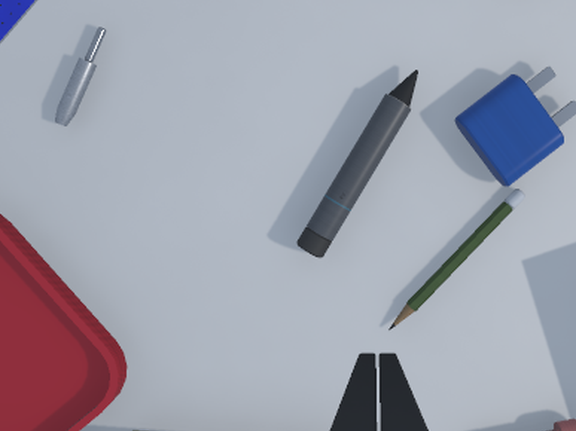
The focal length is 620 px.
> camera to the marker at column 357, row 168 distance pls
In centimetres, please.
30.8 centimetres
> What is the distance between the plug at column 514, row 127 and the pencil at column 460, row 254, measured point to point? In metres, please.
0.071 metres
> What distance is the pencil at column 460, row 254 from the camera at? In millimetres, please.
316 millimetres
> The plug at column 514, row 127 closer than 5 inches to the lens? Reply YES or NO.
NO
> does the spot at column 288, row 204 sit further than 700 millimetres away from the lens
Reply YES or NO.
NO
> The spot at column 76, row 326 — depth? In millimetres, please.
338 millimetres
